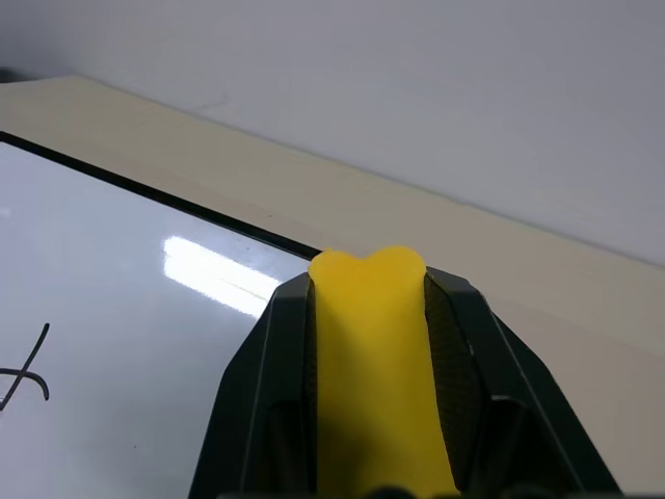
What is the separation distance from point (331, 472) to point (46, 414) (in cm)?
11.9

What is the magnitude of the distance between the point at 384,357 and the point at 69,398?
12.3 cm

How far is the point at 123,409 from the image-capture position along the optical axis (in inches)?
5.62

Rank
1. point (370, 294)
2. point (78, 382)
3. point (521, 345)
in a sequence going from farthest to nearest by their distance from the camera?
point (78, 382) → point (370, 294) → point (521, 345)

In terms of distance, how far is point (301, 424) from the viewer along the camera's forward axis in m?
0.063

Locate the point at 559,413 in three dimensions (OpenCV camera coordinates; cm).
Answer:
(3.5, 2.5, 6.1)

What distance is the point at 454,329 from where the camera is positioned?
2.88 inches

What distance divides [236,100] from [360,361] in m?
0.569

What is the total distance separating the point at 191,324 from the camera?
0.151 meters

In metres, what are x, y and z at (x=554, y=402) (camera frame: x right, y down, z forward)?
(0.035, 0.024, 0.062)

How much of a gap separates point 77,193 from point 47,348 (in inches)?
2.56

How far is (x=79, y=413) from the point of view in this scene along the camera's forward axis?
0.143 meters

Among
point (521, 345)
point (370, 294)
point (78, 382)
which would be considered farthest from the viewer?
point (78, 382)

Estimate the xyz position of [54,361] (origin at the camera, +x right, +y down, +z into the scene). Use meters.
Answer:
(-0.101, 0.042, 0.151)

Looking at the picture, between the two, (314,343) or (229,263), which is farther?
(229,263)

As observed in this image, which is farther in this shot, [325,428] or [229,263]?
[229,263]

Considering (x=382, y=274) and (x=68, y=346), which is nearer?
(x=382, y=274)

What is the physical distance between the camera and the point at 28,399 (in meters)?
0.146

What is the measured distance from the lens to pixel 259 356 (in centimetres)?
6.9

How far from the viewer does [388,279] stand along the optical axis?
9.6 centimetres

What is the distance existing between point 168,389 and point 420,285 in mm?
100

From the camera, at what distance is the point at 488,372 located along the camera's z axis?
0.211 feet
